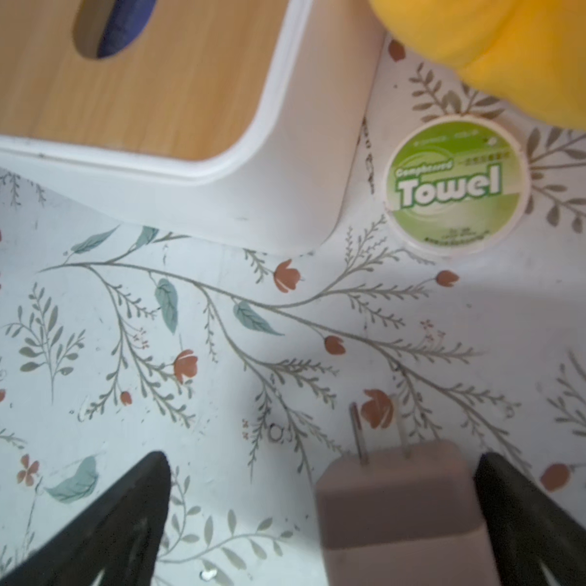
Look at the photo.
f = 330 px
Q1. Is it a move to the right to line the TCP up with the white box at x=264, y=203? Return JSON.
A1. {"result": false}

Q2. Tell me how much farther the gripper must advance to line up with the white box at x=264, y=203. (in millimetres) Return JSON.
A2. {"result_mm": 23}

